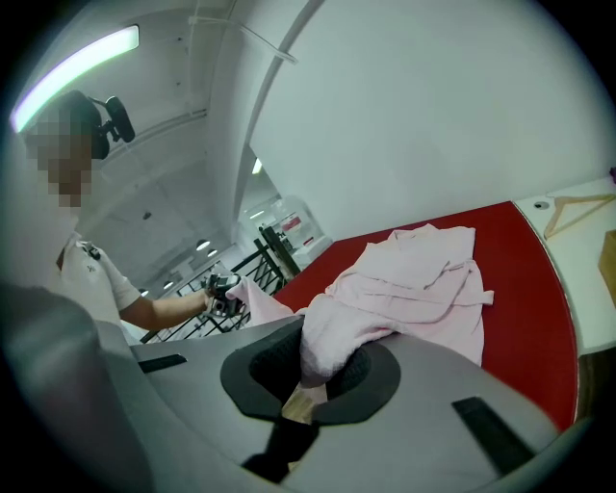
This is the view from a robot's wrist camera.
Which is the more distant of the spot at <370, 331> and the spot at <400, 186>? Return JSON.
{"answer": "spot at <400, 186>"}
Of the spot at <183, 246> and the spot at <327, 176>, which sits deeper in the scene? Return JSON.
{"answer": "spot at <183, 246>"}
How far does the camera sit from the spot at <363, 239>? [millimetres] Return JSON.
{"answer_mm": 938}
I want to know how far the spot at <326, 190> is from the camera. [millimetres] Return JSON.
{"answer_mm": 1015}
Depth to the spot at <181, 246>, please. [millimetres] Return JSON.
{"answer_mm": 3938}
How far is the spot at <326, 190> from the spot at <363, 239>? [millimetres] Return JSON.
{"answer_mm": 438}
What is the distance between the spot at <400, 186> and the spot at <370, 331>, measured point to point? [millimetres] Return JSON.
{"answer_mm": 792}
